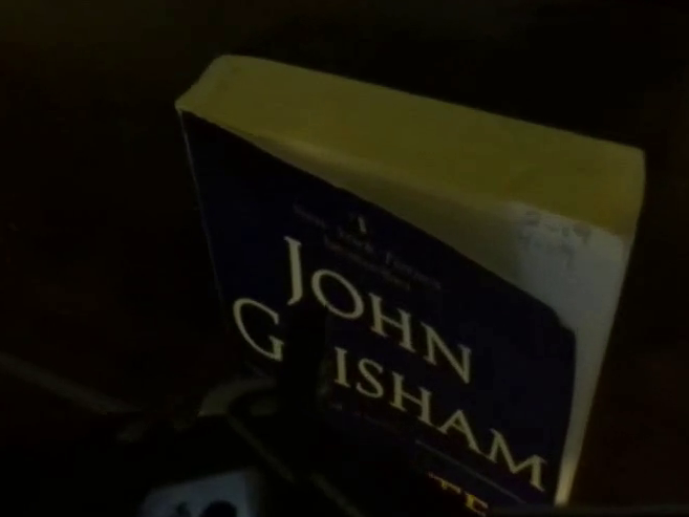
<question>Looking at this photo, what's the depth of point (668, 267)? In m, please.</question>
<answer>0.173</answer>
<question>Looking at this photo, what's the depth of point (649, 271)? In m, please.</question>
<answer>0.176</answer>
<question>Looking at this photo, what's the depth of point (65, 154)? In m, please.</question>
<answer>0.269</answer>
<question>Looking at this photo, what's the depth of point (627, 146)? In m, please.</question>
<answer>0.159</answer>
<question>Looking at this photo, what's the depth of point (643, 309)? In m, please.</question>
<answer>0.184</answer>
